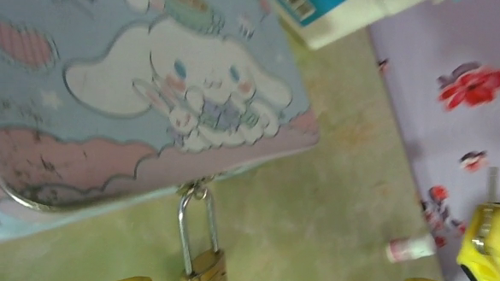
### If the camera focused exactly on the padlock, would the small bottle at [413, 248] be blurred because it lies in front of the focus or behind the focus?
behind the focus

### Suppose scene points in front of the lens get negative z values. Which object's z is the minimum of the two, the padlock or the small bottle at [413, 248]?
the small bottle

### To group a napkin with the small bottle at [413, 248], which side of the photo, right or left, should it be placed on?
right

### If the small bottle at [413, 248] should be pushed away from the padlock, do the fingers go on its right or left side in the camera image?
left

